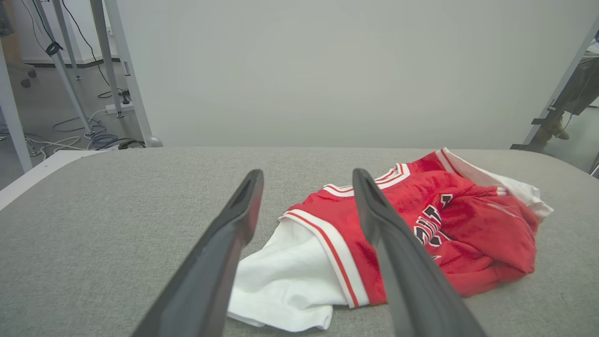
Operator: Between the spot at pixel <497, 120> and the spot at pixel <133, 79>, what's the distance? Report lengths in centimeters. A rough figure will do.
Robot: 104 cm or so.
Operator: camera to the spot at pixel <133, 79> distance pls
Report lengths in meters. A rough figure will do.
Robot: Approximately 0.58 m.
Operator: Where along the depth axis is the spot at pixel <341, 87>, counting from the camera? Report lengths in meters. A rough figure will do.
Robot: That's 0.61 m.
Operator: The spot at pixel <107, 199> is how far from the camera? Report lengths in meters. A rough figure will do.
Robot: It's 0.29 m away.
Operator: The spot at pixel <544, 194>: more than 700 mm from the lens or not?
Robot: nope
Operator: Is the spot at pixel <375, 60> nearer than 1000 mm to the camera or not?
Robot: yep
